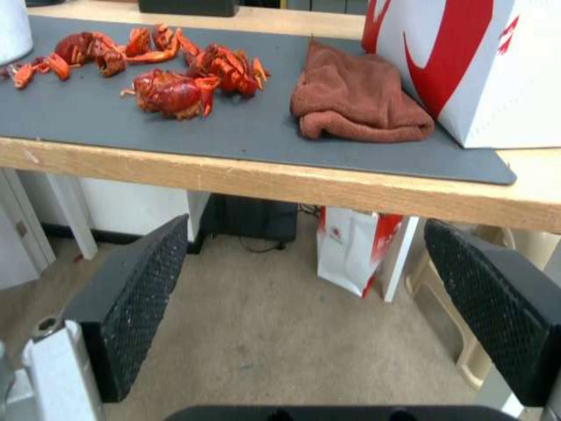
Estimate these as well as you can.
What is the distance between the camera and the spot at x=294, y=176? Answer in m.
It's roughly 0.243 m from the lens.

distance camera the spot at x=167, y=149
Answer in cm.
Estimated at 25.4 cm.

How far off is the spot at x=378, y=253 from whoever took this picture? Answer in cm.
Approximately 111.0 cm.

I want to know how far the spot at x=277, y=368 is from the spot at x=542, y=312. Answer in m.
The distance is about 0.993 m.

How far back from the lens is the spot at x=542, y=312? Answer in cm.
Its depth is about 7.0 cm.

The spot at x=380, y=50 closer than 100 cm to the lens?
yes

